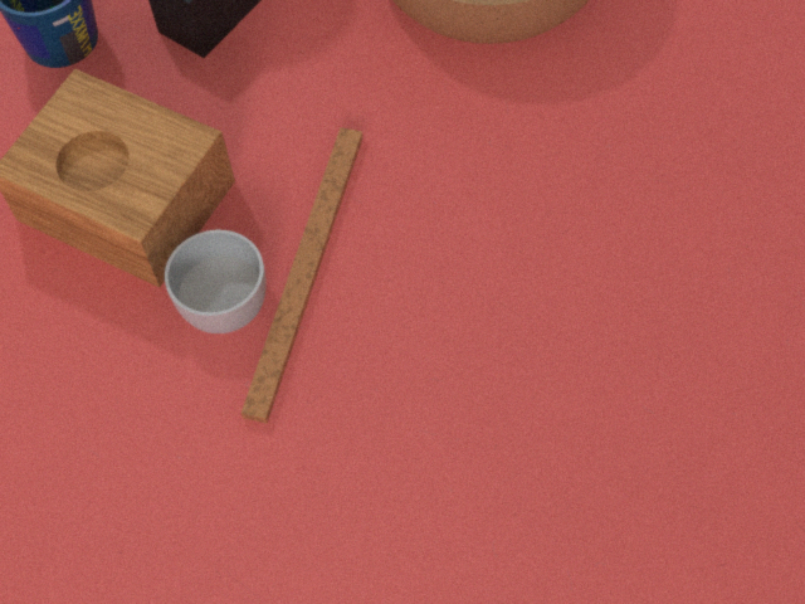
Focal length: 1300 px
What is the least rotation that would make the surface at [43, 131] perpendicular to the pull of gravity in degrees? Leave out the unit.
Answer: 0
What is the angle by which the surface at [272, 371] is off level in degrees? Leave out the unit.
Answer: 1
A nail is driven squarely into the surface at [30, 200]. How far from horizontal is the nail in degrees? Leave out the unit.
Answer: 0
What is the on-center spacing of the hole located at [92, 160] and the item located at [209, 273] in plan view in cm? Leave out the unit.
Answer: 7.2
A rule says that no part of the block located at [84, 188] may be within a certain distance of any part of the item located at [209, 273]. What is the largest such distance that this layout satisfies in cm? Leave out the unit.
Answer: 0.6
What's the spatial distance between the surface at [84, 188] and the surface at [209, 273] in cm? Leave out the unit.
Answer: 6.7
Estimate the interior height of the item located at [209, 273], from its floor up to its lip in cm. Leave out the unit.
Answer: 1.8
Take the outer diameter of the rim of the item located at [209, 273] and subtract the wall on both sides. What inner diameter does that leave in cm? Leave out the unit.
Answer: 4.0
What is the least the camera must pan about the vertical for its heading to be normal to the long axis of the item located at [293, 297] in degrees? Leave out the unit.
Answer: 75
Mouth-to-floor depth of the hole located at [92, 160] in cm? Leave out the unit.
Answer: 0.7
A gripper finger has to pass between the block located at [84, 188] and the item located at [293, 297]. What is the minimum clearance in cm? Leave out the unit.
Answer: 4.1
